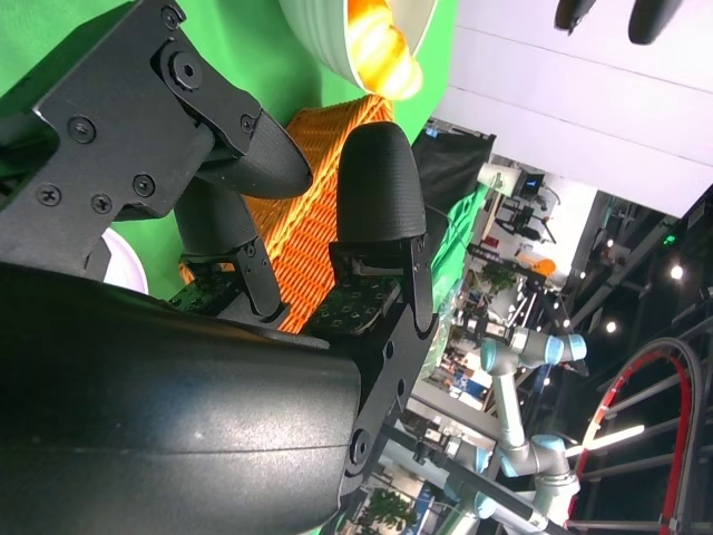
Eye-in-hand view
Input: Please compute the straight-line distance between the spot at pixel (513, 387) and the spot at pixel (324, 253). I need it in millimeters. No need to be exact.
Output: 1205 millimetres
Input: Determine whether the spot at pixel (630, 446) is located at a distance greater than 7600 millimetres from the camera. (yes/no)
Output: No
Input: i need the depth for the spot at pixel (537, 348)
I need it in millimeters. No need to be exact.
Output: 1166 millimetres
Input: I want to know how far the spot at pixel (324, 253) is from the camera. I need it in millimeters. No need to be exact.
Output: 569 millimetres
Input: Between the spot at pixel (556, 352) and the spot at pixel (513, 387), which is nearer the lens?
Output: The spot at pixel (556, 352)
Input: Compute the depth of the spot at pixel (670, 513) in camera coordinates. I need it in millimeters. No need to be exact.
Output: 3340 millimetres
Input: distance from camera to the spot at pixel (171, 459)? I need it in millimeters. No need to be exact.
Output: 50 millimetres
